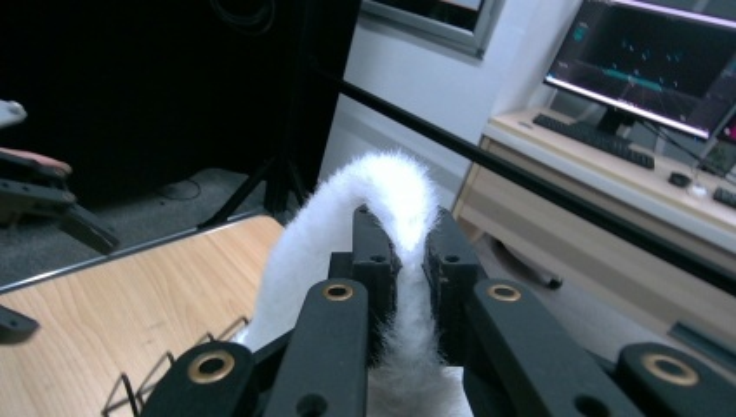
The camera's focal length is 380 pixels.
Judge whether the surface at (563, 23) lies more than 1 m away from the camera.
[A] Yes
[B] No
A
What is the direct line distance between the surface at (87, 287) and the surface at (506, 214)?
[A] 2.52 m
[B] 0.67 m
[C] 4.90 m
[D] 1.29 m
D
Given the surface at (506, 214) and the surface at (462, 271), return the one closer to the camera.
[A] the surface at (462, 271)
[B] the surface at (506, 214)
A
Is it the surface at (87, 287) or the surface at (335, 23) that's farther from the camera?
[A] the surface at (87, 287)
[B] the surface at (335, 23)
B
Relative to the camera, is the surface at (297, 91) nearer than the surface at (674, 190)?
[A] Yes
[B] No
B
